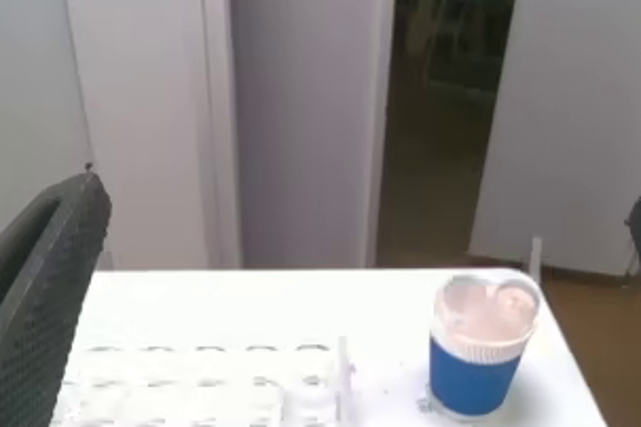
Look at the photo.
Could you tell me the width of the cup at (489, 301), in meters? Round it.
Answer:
0.07 meters.
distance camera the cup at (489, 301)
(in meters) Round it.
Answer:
0.51 meters.
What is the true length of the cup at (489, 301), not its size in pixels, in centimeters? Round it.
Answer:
12 centimeters.
